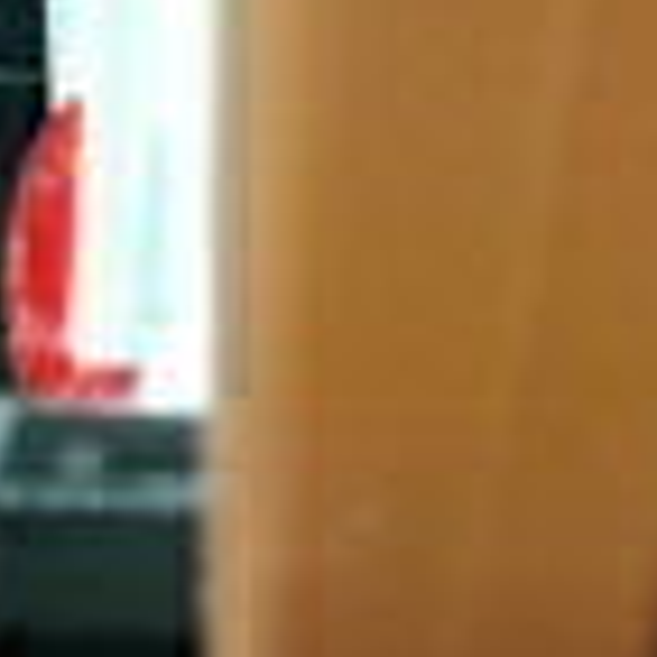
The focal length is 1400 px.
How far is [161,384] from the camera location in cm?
22.2

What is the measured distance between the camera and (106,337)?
226 millimetres

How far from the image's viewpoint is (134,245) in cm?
21.9

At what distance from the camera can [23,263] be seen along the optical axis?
29.9cm

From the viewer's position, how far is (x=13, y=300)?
0.988ft

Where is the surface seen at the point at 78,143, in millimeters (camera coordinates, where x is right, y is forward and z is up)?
(-50, 279, 37)

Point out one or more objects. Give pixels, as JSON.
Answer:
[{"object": "toast", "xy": [522, 291]}]

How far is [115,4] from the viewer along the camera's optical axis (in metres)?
0.199

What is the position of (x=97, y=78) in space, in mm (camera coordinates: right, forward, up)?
(-34, 205, 37)

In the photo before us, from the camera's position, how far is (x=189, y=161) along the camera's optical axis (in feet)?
0.506

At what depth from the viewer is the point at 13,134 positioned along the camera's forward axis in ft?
2.213
